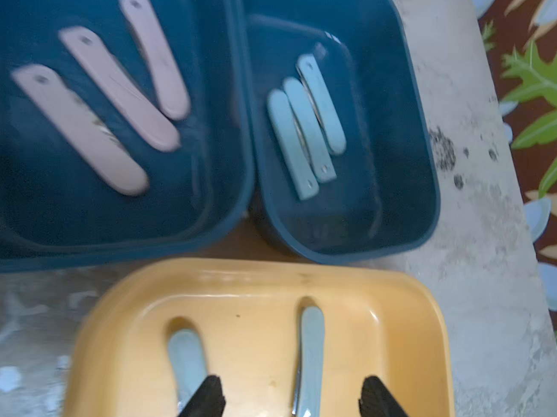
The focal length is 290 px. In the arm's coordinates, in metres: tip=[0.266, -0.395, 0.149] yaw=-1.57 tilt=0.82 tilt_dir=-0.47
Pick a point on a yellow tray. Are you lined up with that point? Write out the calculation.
Yellow tray: pixel (238, 301)
Spot straight below the gripper: (213, 346)
Error right in the picture ≈ 0.017 m
Error up in the picture ≈ 0.030 m
Picture right, in the arm's axes = (cos(yaw), sin(yaw)) = (cos(-1.57), sin(-1.57)) = (0.001, -1.000)
Picture up, in the arm's axes = (-sin(yaw), cos(yaw)) = (1.000, 0.001)
Move = error right × picture right + error up × picture up = 0.017 × (0.001, -1.000) + 0.030 × (1.000, 0.001) = (0.030, -0.017) m
Goal = tip + move = (0.266, -0.395) + (0.030, -0.017) = (0.296, -0.412) m
Length of the move = √(0.030² + (-0.017)²) = 0.034 m
Lined up (within 0.02 m)? 0.034 ≥ 0.02, so no
